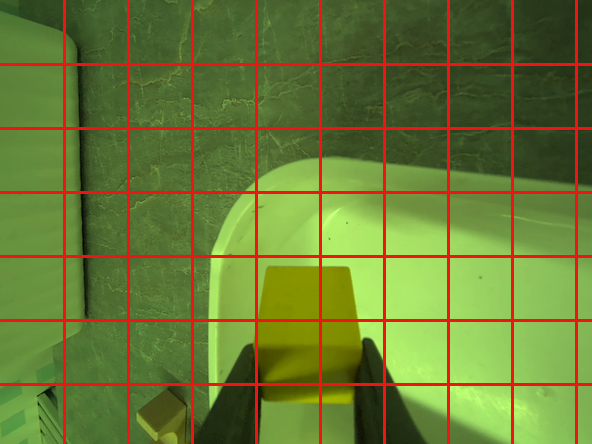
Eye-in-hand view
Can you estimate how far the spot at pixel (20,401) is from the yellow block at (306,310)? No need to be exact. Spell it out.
twenty-seven inches

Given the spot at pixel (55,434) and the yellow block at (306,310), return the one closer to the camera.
the yellow block at (306,310)

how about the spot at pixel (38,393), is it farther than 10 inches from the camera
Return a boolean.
true

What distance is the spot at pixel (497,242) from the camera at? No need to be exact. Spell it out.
five inches

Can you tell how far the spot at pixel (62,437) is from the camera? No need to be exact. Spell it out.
nineteen inches

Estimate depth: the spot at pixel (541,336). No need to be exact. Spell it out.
five inches

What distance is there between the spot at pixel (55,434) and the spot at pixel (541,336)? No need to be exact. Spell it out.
twenty-eight inches

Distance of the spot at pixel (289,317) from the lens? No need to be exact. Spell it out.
four inches

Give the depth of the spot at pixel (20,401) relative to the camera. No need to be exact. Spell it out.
twenty inches

